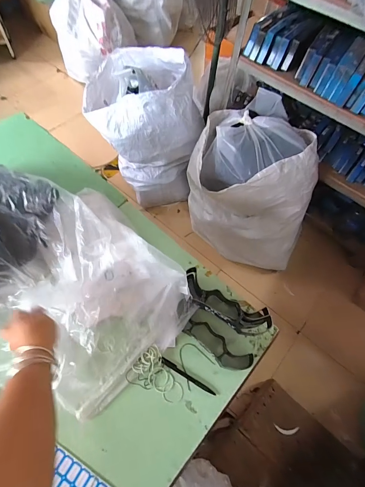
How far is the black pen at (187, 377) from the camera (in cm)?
58.8
